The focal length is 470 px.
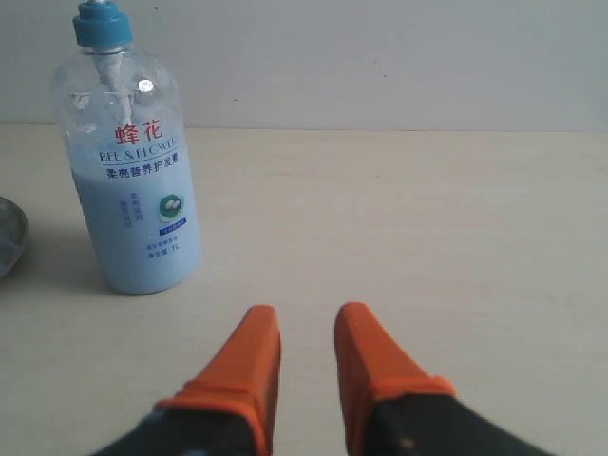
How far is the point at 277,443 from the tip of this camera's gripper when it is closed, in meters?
0.194

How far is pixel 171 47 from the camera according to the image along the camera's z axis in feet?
2.052

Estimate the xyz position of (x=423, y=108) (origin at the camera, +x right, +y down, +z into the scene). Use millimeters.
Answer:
(168, -141, 653)

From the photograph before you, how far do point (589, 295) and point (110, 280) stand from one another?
1.287 feet

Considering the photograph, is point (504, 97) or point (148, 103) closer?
point (148, 103)

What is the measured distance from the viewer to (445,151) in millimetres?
617

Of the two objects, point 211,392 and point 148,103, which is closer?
point 211,392

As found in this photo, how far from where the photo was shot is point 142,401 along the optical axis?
30.3cm

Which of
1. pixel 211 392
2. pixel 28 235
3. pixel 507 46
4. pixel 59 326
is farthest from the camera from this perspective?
pixel 507 46

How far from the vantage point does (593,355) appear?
33.6cm

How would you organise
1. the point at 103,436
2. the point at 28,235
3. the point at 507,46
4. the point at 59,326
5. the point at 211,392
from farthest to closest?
the point at 507,46
the point at 28,235
the point at 59,326
the point at 103,436
the point at 211,392

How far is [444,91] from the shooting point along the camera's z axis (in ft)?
2.096

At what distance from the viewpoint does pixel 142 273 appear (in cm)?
37.5

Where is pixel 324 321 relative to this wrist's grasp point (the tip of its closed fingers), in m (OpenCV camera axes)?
(0.016, 0.053, 0.242)

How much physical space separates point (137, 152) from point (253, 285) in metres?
0.145

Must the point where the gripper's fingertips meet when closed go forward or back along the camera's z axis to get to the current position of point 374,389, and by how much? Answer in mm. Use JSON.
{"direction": "back", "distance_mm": 42}

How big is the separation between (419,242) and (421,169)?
6.05 inches

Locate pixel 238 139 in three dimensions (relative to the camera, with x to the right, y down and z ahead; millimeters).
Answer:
(-88, -98, 649)

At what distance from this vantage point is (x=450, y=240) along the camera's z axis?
0.450m

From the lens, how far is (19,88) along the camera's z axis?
666 mm

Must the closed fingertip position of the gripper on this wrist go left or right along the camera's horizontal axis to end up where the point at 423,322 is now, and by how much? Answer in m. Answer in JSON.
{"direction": "right", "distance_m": 0.091}

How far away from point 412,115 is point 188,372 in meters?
0.477

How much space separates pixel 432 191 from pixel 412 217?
0.062 meters

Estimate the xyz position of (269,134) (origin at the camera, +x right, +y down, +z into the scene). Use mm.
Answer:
(-47, -107, 664)

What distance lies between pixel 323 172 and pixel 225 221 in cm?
14.9

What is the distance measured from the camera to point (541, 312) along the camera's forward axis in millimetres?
372
